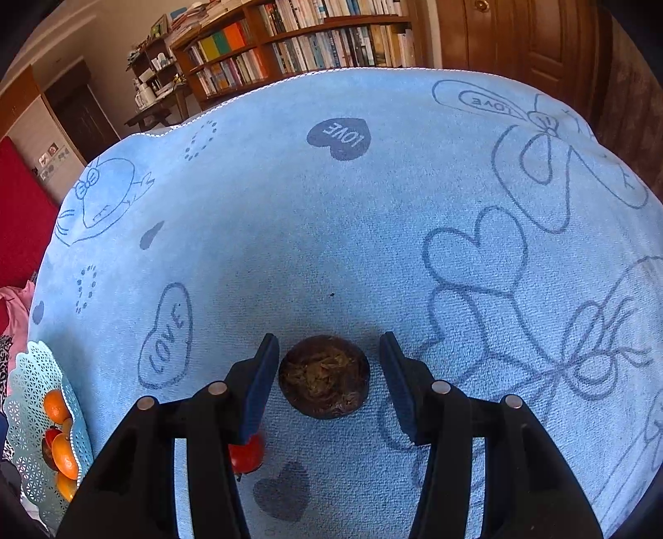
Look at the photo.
Tell me how far into the scene the spot at (207, 353) sits, measured from the camera.
13.9cm.

depth from camera for the spot at (248, 80)
119.7cm.

Compute the norm of the vector from the spot at (468, 237) to the spot at (482, 318).
5.2cm.

Depth to the spot at (405, 233), please.
15.0cm.

distance from camera to the spot at (482, 318)?
11.4cm.

Which is nearest the camera out of the spot at (468, 237) and the spot at (248, 459)?
The spot at (248, 459).

I want to know how far the spot at (248, 80) is from the spot at (207, 353).
169.3cm.

Is the spot at (250, 224) at less than 11cm from the camera? (Y/N)
N.

